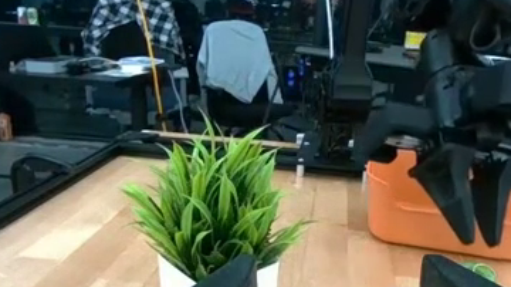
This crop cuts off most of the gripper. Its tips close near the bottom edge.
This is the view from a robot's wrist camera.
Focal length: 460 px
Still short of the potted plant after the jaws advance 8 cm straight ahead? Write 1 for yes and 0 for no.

1

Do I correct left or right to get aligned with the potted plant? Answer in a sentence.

I'd say left.

